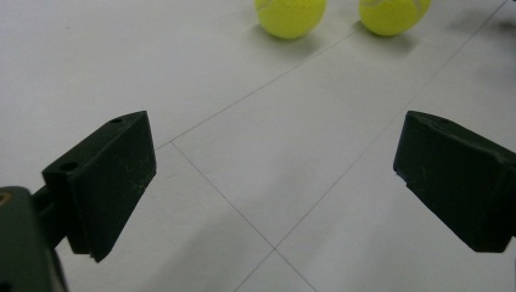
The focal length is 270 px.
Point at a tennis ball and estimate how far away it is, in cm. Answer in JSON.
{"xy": [289, 17], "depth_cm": 22.3}
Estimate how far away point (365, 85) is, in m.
0.23
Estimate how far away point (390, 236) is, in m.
0.15
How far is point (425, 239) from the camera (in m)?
0.15
